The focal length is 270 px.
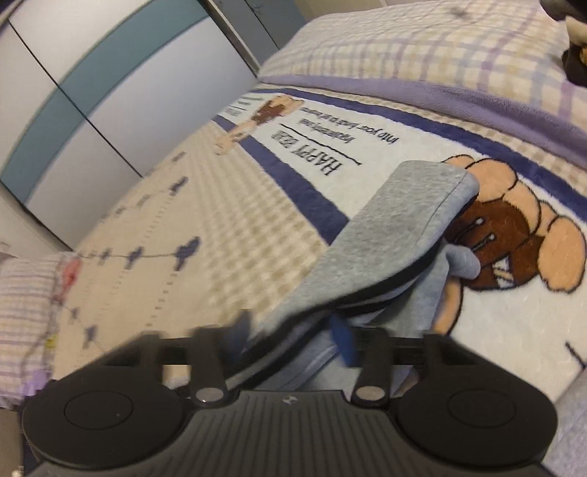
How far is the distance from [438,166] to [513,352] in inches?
5.12

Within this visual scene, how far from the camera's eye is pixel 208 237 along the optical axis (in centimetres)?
39.5

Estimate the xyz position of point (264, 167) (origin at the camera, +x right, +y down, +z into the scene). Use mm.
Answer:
(-41, -134, 434)

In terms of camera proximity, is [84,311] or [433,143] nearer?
[433,143]

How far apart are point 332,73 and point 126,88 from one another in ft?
3.98

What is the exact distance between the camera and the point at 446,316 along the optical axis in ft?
0.52

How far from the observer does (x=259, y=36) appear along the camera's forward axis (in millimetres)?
2510

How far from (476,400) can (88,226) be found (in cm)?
190.5

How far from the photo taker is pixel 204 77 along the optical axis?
3.938 ft

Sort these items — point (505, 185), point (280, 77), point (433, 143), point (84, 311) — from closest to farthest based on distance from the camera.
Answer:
point (505, 185), point (433, 143), point (84, 311), point (280, 77)

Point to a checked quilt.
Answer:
(440,48)

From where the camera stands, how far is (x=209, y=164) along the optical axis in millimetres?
595

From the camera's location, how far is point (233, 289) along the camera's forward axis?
0.29m

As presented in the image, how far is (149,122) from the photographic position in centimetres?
122.5

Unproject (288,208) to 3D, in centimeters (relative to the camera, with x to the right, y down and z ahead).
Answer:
(-0.2, -5.0, 33.2)

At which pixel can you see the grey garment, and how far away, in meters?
[389, 228], 0.144 meters

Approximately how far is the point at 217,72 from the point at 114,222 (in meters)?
0.97

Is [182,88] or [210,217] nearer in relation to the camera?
[210,217]

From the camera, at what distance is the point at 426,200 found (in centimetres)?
13.9
